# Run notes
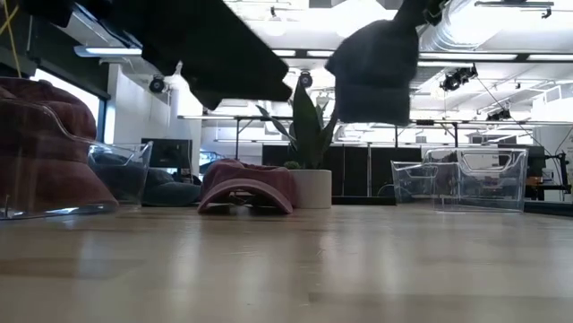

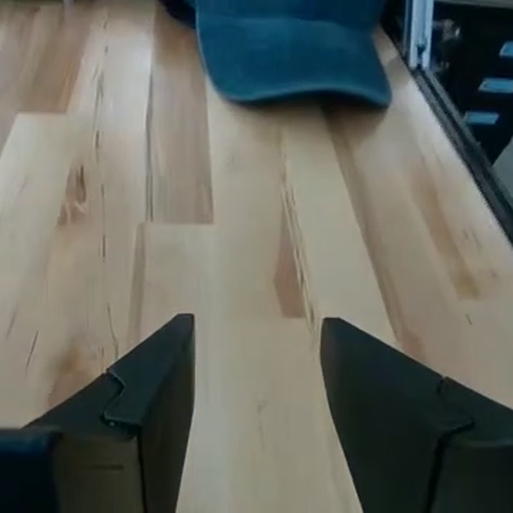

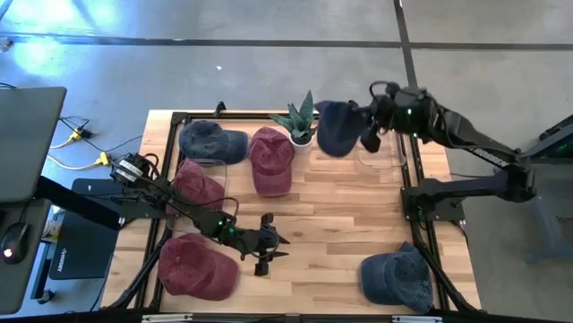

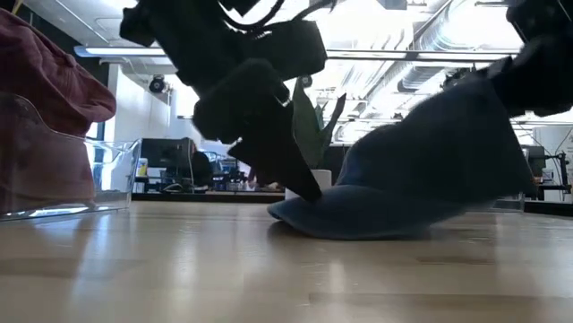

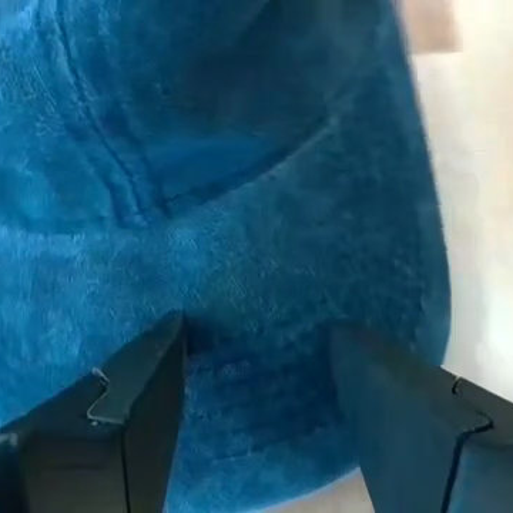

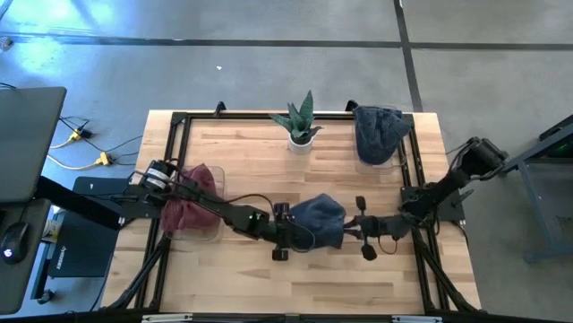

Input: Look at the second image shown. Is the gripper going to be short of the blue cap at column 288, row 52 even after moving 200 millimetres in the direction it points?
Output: yes
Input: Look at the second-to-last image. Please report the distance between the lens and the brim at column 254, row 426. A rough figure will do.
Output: About 111 millimetres from the camera.
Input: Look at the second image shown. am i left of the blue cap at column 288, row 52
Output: yes
